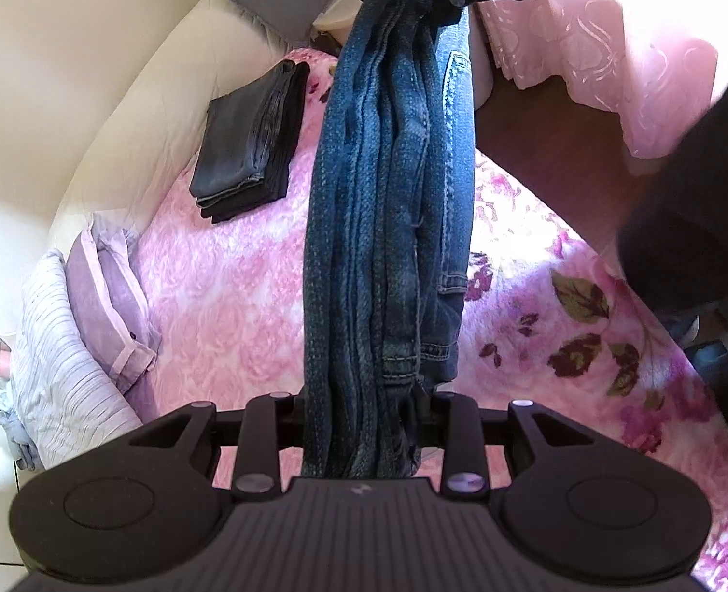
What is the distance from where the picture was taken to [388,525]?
2.02 inches

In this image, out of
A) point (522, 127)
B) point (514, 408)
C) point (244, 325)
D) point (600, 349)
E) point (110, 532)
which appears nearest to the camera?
point (110, 532)

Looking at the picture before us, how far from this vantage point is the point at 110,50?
2.111 ft

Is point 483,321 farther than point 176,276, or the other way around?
point 176,276

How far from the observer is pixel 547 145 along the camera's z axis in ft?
3.16

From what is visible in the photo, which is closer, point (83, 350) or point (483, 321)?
point (483, 321)

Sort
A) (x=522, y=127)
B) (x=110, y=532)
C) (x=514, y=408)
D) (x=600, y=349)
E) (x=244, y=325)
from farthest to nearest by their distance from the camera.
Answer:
(x=522, y=127) > (x=244, y=325) > (x=600, y=349) > (x=514, y=408) > (x=110, y=532)

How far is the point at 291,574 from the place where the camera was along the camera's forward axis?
0.04m

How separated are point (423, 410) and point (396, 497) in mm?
47

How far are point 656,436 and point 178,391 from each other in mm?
847

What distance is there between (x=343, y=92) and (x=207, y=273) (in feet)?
2.34

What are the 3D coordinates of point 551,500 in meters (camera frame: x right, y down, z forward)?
(0.034, 0.037, 0.052)

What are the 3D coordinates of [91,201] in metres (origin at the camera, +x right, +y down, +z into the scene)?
(-0.771, -0.270, 0.784)

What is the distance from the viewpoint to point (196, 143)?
0.83 meters

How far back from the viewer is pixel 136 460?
6.1cm

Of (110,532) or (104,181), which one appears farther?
(104,181)

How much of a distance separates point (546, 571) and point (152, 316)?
99.3cm

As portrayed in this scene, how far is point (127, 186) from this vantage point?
2.623 feet

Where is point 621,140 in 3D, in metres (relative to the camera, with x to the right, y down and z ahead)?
(0.793, -0.481, 0.826)

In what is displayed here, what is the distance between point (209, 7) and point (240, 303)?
0.76m

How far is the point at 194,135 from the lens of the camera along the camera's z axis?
80.9 cm

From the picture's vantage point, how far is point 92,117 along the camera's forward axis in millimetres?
738

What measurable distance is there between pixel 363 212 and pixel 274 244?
55.4 centimetres
